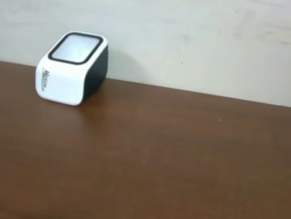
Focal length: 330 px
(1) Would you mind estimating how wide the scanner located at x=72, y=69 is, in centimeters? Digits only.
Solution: 12.1
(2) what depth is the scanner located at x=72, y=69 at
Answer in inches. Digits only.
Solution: 20.5
